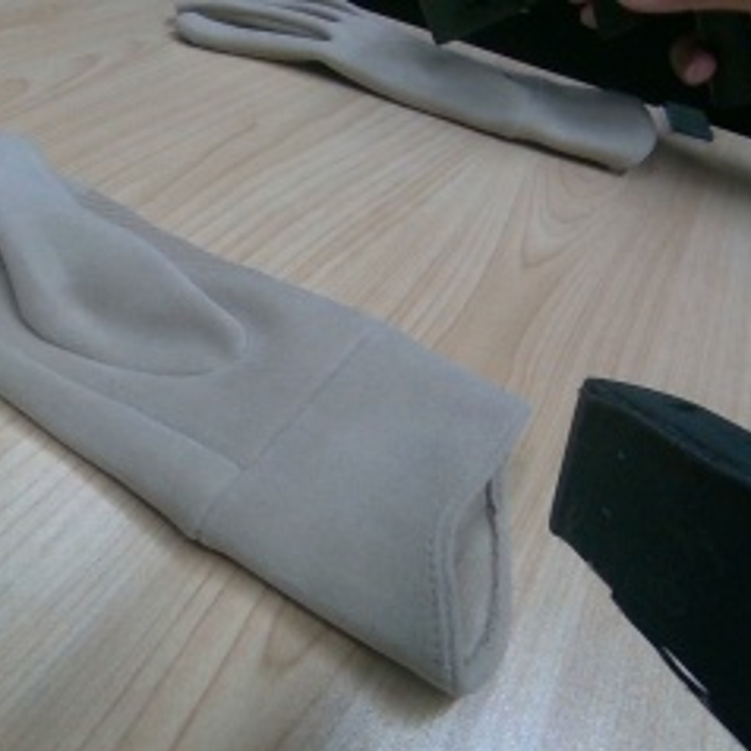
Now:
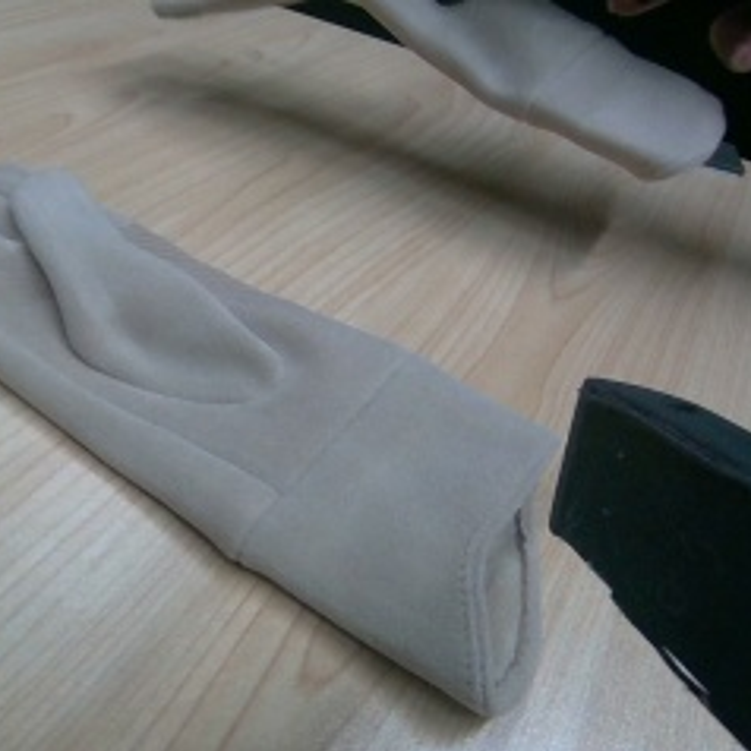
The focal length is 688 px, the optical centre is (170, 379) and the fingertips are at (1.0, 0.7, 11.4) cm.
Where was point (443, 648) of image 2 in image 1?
[411, 626]
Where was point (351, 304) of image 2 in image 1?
[319, 272]
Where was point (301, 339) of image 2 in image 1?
[264, 308]
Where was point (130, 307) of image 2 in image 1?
[85, 277]
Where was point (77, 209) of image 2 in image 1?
[30, 176]
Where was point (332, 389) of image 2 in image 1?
[297, 359]
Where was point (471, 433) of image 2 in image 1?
[441, 403]
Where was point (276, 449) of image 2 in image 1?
[238, 423]
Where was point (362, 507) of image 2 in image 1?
[328, 482]
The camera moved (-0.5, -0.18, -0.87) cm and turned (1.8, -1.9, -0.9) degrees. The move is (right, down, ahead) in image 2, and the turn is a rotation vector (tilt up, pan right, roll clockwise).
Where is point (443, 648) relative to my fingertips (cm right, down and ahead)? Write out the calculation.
Same point in image 1: (411, 626)
Lens distortion: small, but the point shifts too little to triangulate reliably
Estimated depth ≈ 13.7 cm
Right of the camera = (x − centre x) × depth ÷ focal length = (443 − 170) × 13.7 ÷ 688 = 5.4 cm
Down from the camera = (y − centre y) × depth ÷ focal length = (648 − 379) × 13.7 ÷ 688 = 5.4 cm
Offset = (right, down, depth) − fingertips = (5.4, 5.4, 13.7) − (1.0, 0.7, 11.4) = (4.4, 4.7, 2.3) cm
Is that point where the fingertips would close? no
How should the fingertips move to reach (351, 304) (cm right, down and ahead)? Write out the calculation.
Same point in image 1: (319, 272)
Lens distortion: small
Without the rotation = (319, 272) rotated by (-1.8, 1.9, 0.9) degrees = (344, 296)
Disparity in y = 296 − 304 = -8 px, too small to triangulate
Estimated depth ≈ 23.5 cm
Right of the camera = (x − centre x) × depth ÷ focal length = (351 − 170) × 23.5 ÷ 688 = 6.2 cm
Down from the camera = (y − centre y) × depth ÷ focal length = (304 − 379) × 23.5 ÷ 688 = -2.6 cm
Offset = (right, down, depth) − fingertips = (6.2, -2.6, 23.5) − (1.0, 0.7, 11.4) = (5.2, -3.3, 12.1) cm
Is that point where the fingertips would close? no
